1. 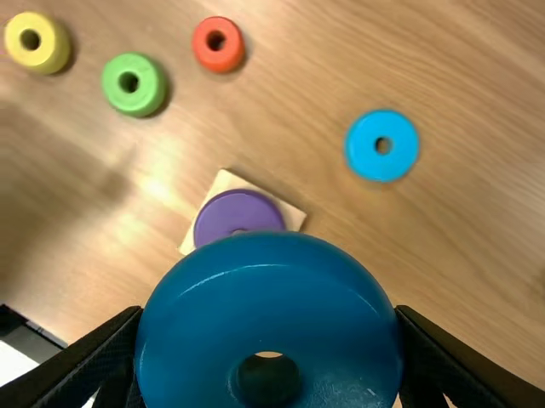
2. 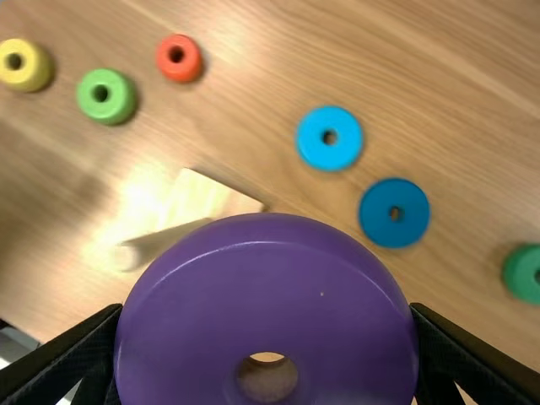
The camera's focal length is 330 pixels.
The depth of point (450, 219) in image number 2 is 32 cm.
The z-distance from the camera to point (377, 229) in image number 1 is 31 cm.
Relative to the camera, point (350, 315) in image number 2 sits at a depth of 8 cm.
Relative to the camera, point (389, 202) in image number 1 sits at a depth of 30 cm.
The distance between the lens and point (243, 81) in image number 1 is 29 cm.
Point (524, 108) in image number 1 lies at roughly 29 cm from the camera.
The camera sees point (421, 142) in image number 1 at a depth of 30 cm.
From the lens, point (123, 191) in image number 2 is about 33 cm away.
